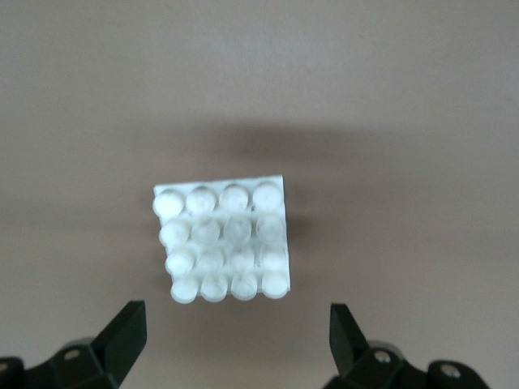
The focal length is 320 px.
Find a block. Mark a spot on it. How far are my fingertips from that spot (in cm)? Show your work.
Where the fingertips would meet: at (240, 309), depth ~ 16.4 cm
Block: at (222, 237), depth ~ 32.4 cm
Ahead = object depth - fingertip depth = 32.4 - 16.4 = 16.0 cm
Right of the fingertips ~ -2.9 cm
Down from the fingertips ~ -1.7 cm
Distance = sqrt(ahead**2 + right**2 + down**2) = sqrt(16.0**2 + (-2.9)**2 + (-1.7)**2) = 16.3 cm
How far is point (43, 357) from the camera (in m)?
0.38
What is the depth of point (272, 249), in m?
0.31
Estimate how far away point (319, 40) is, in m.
0.27
